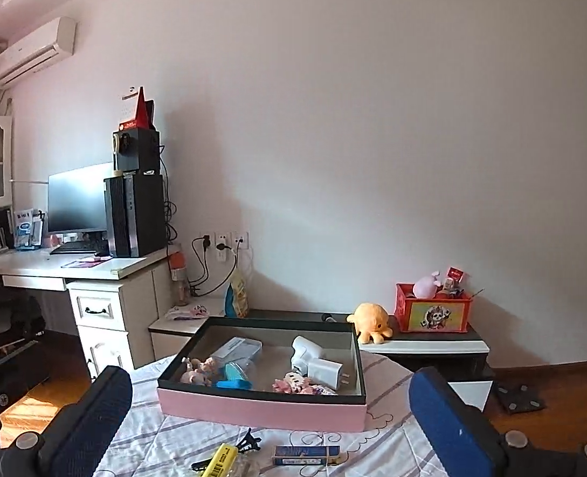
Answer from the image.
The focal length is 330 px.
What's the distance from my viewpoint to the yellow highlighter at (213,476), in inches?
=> About 10.7 in from the camera.
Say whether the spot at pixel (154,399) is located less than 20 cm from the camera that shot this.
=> no
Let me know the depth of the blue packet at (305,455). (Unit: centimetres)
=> Close to 31.9 cm.
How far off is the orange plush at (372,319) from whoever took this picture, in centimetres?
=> I'd estimate 129.8 cm.
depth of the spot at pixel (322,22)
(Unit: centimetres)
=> 144.3 cm, roughly.
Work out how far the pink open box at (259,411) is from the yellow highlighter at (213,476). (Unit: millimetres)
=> Somewhere around 118 mm.
